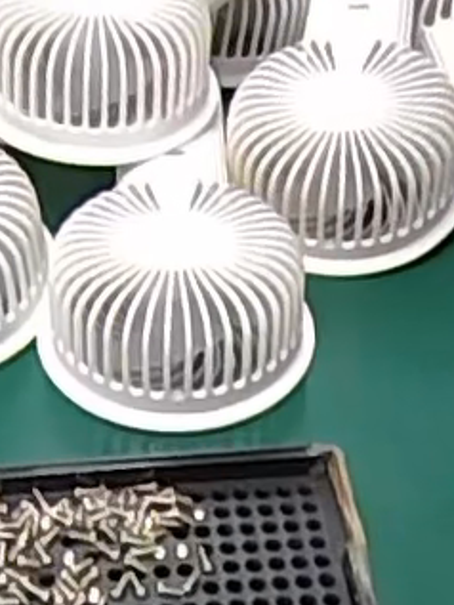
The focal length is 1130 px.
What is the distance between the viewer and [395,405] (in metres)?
0.357

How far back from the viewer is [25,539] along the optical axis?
0.296 meters

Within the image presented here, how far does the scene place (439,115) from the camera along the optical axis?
15.47 inches

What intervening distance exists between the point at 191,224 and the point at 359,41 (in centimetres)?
10.9

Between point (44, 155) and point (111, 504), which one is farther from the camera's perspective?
point (44, 155)

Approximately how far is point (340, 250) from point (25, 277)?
11.0 centimetres

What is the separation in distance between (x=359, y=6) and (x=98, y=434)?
0.196 meters

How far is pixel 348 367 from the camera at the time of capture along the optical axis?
14.50 inches

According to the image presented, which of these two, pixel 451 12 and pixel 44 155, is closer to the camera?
pixel 44 155

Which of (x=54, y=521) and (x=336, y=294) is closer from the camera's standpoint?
(x=54, y=521)

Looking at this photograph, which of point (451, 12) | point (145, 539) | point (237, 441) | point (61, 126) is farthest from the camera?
point (451, 12)

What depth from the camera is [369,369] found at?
369 millimetres

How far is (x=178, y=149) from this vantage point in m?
0.400

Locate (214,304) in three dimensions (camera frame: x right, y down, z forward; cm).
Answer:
(-0.4, 0.1, 34.3)

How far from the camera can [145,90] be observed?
388 millimetres

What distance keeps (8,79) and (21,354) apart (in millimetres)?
95

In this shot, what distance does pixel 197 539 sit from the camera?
0.983 ft

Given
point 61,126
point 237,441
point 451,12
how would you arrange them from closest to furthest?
point 237,441, point 61,126, point 451,12

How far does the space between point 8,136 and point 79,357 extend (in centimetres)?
9.2

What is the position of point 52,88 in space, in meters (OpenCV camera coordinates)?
(-0.059, -0.072, 0.383)

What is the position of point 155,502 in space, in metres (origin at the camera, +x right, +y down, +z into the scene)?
(-0.020, 0.055, 0.306)

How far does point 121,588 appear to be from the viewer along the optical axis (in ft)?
0.940

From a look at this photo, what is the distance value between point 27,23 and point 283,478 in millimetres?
178
